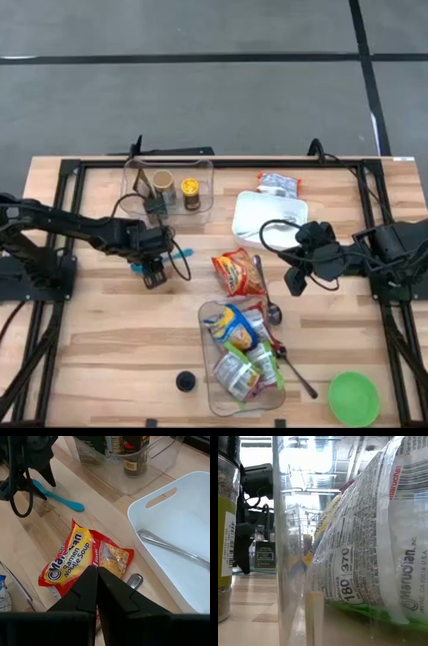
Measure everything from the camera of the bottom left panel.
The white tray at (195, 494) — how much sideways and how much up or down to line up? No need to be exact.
18 cm right and 2 cm up
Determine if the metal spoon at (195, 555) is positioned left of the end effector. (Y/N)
N
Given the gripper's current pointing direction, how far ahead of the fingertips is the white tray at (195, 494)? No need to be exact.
22 cm
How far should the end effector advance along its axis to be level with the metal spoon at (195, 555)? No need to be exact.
18 cm
